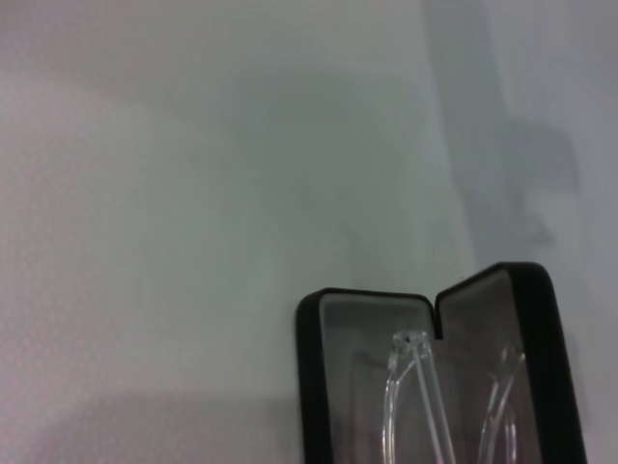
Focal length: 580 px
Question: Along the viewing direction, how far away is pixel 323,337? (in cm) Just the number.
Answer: 20.8

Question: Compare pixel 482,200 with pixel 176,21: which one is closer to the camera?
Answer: pixel 176,21

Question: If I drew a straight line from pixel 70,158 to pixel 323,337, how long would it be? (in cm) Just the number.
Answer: 10.2

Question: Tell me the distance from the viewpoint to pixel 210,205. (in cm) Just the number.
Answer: 20.4

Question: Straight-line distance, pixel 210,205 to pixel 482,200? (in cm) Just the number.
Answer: 16.3

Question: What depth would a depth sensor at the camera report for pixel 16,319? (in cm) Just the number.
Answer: 15.8

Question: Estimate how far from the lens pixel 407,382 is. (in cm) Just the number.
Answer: 23.2

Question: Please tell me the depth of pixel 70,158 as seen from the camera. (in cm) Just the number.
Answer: 17.8

